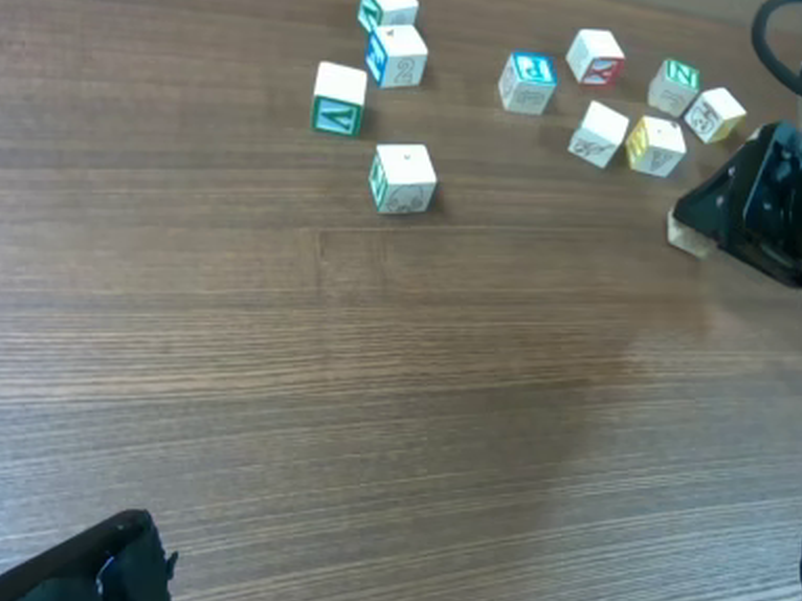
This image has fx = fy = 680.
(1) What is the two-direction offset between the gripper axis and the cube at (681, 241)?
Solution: The gripper should go 12.9cm to the right and 9.7cm down.
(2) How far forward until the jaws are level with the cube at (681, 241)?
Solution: The cube at (681, 241) is 37.7cm ahead.
